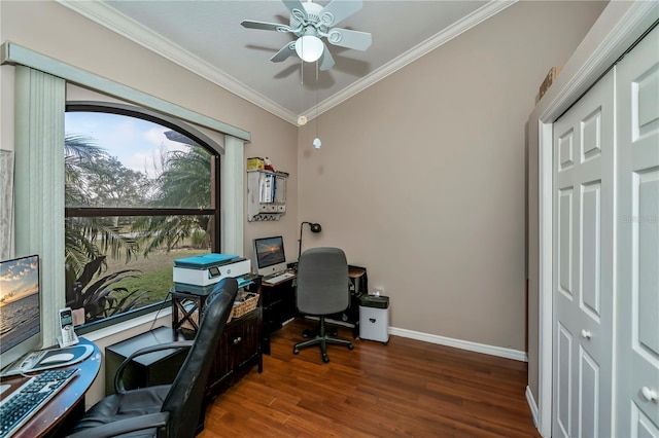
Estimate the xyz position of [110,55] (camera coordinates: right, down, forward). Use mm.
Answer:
(-1422, -1067, 1771)

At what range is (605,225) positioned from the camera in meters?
1.11

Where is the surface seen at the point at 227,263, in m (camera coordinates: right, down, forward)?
(-0.82, 0.36, 2.18)

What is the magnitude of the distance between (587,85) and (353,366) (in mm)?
2479

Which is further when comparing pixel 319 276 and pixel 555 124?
pixel 319 276

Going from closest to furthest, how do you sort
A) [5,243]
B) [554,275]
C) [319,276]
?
1. [5,243]
2. [554,275]
3. [319,276]

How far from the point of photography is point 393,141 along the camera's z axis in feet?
10.3

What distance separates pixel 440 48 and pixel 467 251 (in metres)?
2.15

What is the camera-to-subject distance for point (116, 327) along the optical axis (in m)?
1.88

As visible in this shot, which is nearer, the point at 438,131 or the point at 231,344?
the point at 231,344

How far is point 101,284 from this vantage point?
1925 millimetres

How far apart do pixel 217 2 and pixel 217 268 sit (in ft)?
6.23

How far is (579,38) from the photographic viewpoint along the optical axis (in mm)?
2338

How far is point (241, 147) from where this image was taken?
2.78 m

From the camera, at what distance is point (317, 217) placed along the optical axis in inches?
142

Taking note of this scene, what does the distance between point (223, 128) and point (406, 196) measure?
2013 mm

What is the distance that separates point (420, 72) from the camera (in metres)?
2.99

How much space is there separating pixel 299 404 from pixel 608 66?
98.8 inches

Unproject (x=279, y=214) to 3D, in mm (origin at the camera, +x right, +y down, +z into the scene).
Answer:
(-614, -57, 3350)

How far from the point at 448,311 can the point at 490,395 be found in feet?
2.92

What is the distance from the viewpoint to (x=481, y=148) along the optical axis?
2719mm

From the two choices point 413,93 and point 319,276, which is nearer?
point 319,276

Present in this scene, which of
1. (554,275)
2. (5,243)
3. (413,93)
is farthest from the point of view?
(413,93)
